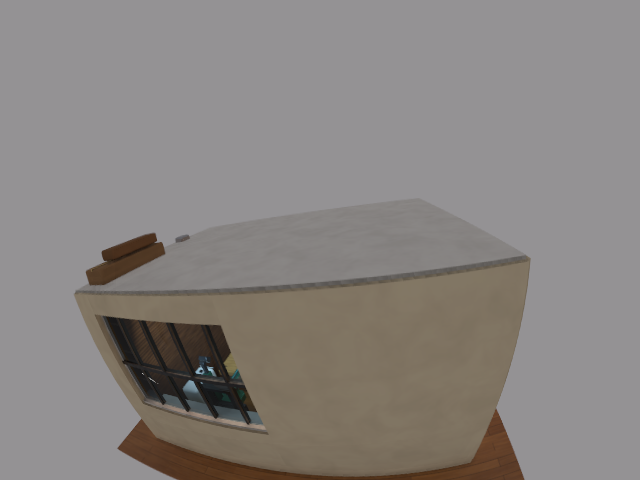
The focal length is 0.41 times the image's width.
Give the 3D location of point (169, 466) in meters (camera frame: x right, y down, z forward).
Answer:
(-2.124, 3.197, 2.265)

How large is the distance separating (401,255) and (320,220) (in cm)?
218.8

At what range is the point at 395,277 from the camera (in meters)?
1.541

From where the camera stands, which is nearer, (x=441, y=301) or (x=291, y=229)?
(x=441, y=301)

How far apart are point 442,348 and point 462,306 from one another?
0.345m

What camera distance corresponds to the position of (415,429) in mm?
1827

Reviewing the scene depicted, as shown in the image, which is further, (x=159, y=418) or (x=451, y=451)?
(x=159, y=418)

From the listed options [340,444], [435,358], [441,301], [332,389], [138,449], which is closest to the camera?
[441,301]

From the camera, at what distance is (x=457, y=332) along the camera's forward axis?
5.007ft

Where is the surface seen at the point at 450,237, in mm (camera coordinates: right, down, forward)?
(1108, -21, 2038)

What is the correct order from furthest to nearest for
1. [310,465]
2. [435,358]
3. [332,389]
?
[310,465]
[332,389]
[435,358]

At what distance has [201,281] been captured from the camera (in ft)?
6.449

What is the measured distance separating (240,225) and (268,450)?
3.891 metres

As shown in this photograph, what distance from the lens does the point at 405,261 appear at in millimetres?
1708

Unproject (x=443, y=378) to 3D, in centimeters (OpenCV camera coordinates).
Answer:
(93.3, 104.7, 163.8)

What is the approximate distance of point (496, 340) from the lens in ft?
4.918

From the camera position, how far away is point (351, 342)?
1655 mm

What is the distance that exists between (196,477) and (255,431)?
149.7cm

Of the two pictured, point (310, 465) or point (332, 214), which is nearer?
point (310, 465)

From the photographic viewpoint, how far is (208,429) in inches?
90.40

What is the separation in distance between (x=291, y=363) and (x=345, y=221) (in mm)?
2147

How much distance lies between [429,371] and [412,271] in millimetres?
813

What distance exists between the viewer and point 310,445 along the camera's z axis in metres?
2.072
